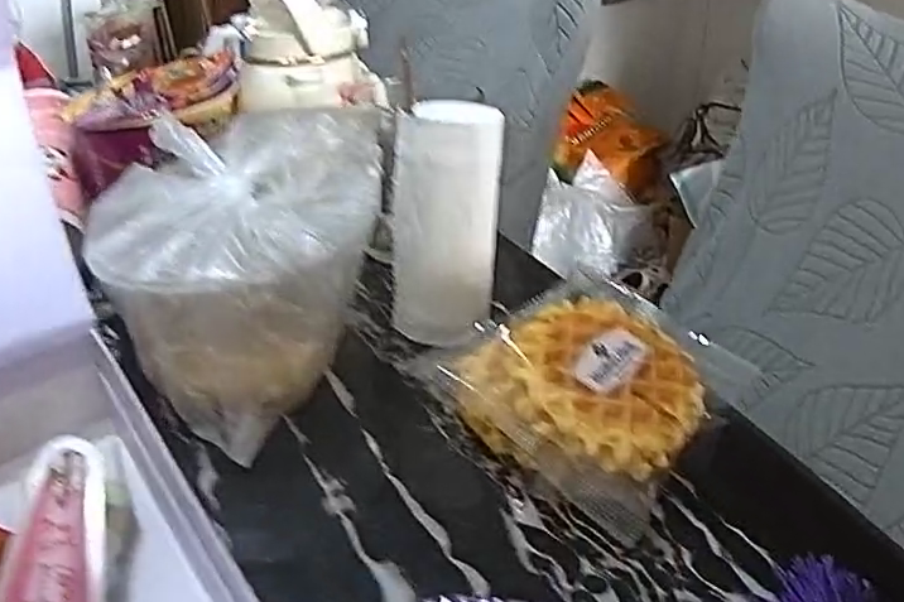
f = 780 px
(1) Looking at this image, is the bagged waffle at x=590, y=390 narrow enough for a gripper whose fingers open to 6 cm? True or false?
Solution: false
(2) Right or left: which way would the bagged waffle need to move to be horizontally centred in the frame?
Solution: left
